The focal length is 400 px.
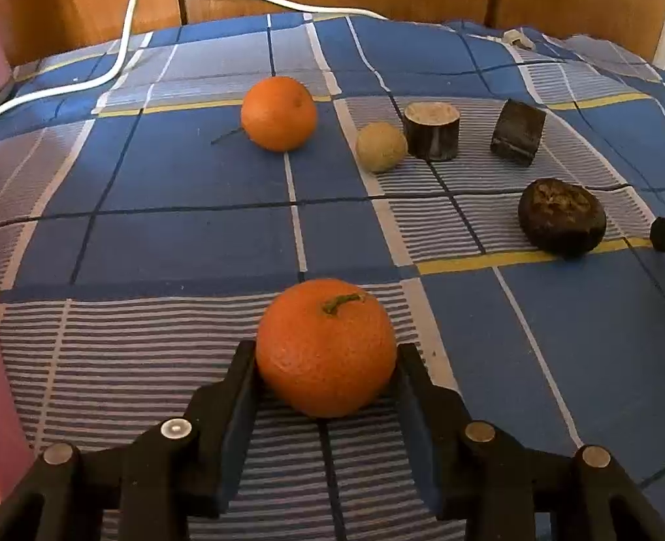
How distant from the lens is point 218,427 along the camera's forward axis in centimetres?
7.6

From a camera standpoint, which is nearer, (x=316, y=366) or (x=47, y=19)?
(x=316, y=366)

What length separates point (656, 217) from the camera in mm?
189

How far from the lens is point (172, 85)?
0.262 metres

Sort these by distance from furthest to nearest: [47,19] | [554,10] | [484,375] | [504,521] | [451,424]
[554,10] → [47,19] → [484,375] → [451,424] → [504,521]

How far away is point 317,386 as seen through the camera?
0.307 ft

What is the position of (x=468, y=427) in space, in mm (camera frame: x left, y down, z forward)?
(-28, 32, 75)

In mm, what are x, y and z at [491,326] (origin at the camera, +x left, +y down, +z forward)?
(-58, 21, 138)

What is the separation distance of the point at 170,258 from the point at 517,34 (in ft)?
1.295

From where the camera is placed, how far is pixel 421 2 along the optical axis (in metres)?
0.406

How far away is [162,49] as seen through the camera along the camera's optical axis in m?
0.322

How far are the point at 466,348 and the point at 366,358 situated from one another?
0.052m

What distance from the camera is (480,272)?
156 millimetres

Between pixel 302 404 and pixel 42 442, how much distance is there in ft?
0.288

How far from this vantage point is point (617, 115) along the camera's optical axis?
0.874 feet

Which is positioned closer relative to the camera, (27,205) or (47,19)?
(27,205)

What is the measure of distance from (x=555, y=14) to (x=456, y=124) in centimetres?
44.2

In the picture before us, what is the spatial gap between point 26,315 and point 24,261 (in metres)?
0.033

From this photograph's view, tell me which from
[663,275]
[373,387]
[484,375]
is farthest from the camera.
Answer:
[663,275]

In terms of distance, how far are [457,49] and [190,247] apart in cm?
28.7

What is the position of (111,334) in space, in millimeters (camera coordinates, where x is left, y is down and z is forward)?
(79, 24, 127)

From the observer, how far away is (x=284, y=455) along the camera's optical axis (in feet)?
0.343

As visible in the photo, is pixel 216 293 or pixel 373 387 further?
pixel 216 293
